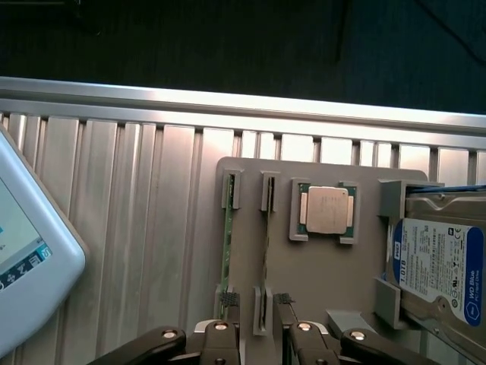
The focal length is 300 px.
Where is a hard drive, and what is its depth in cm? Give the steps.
Location: (436, 245)
Opposite edges: (436, 188), (436, 334)
Size in the image = 334 − 188 = 146 px
True size ≈ 10.5 cm
Distance = focal length × true size ÷ size in the image = 300 × 10.5 ÷ 146 = 21.6 cm
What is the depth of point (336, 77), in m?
1.18
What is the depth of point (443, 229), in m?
0.21
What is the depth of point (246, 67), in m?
1.18
